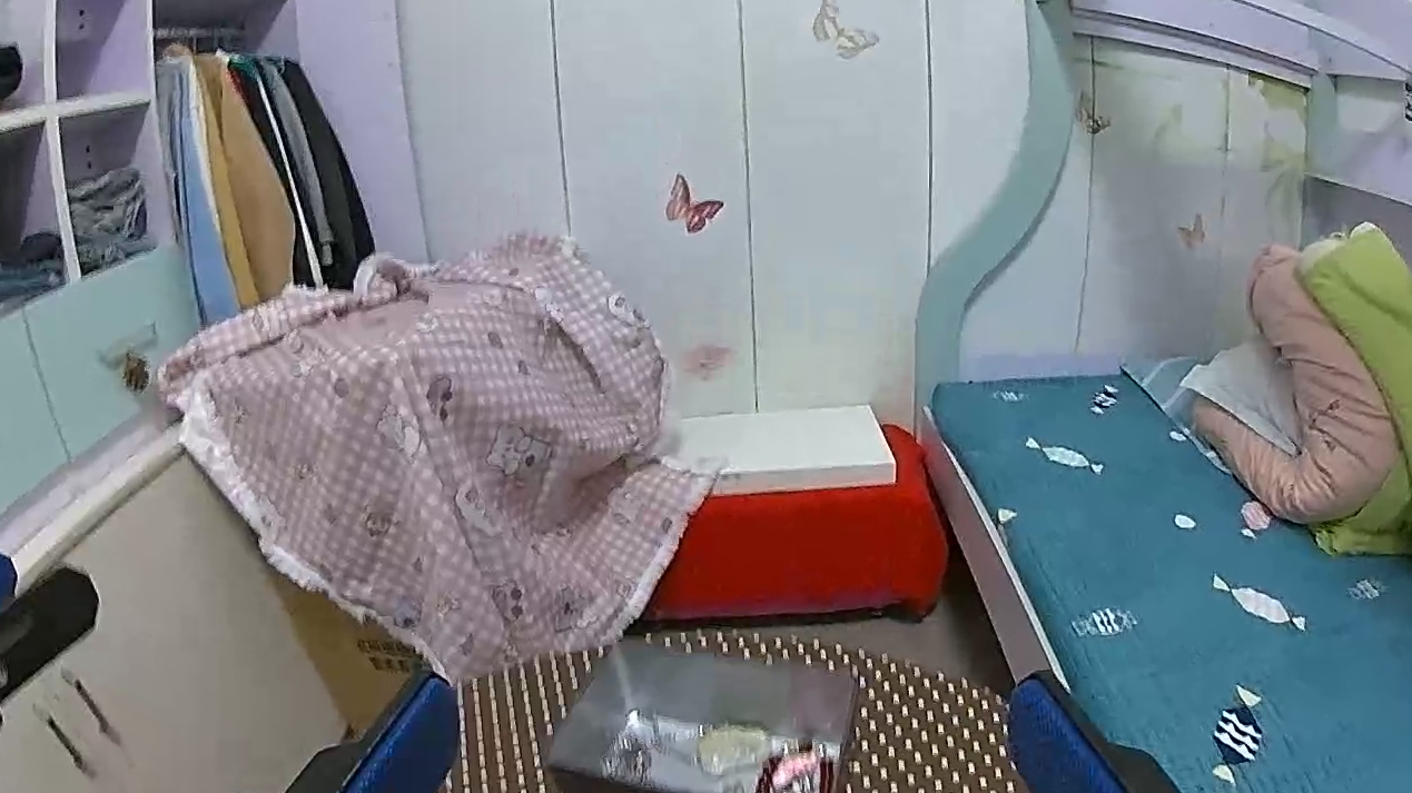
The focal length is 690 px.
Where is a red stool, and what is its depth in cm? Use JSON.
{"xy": [816, 551], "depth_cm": 138.5}
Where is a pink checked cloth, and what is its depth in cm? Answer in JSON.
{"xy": [432, 446], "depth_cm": 83.4}
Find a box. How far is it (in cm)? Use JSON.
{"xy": [667, 752], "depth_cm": 39.1}
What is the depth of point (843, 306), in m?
1.503
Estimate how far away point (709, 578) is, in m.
1.419
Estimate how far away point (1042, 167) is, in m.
1.299
